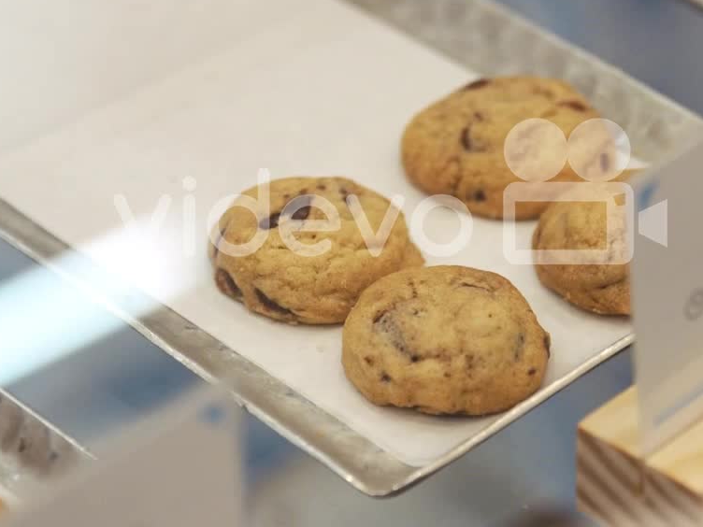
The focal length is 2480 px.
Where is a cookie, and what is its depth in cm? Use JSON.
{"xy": [308, 249], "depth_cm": 79.4}
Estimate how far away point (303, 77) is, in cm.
90.6
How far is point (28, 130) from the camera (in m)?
0.870
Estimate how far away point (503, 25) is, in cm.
91.6
